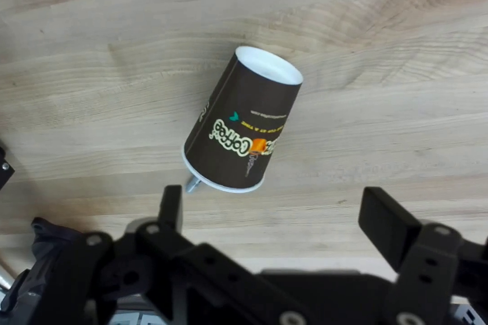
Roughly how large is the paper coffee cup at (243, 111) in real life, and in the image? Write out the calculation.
Actual span: about 12.0 cm
Edge pixels: (213, 186), (268, 52)
Span in pixels = sqrt((268 - 213)^2 + (186 - 52)^2) = 145 px
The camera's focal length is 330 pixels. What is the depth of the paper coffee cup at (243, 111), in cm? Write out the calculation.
Depth = focal length * actual span / span in pixels = 330 * 12.0 / 145 = 27.3 cm
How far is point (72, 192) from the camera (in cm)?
48.0
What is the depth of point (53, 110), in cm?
37.5
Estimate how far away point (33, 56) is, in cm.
32.9
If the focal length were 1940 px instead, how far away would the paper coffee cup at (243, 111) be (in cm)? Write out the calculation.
Depth = focal length * actual span / span in pixels = 1940 * 12.0 / 145 = 160.6 cm
